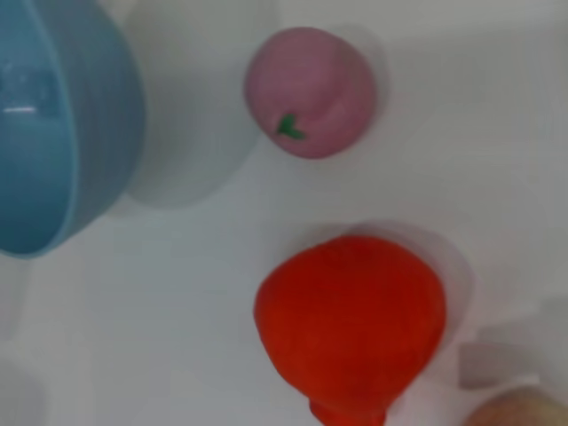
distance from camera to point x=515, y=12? 0.242 m.
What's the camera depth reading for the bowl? 0.329 m.
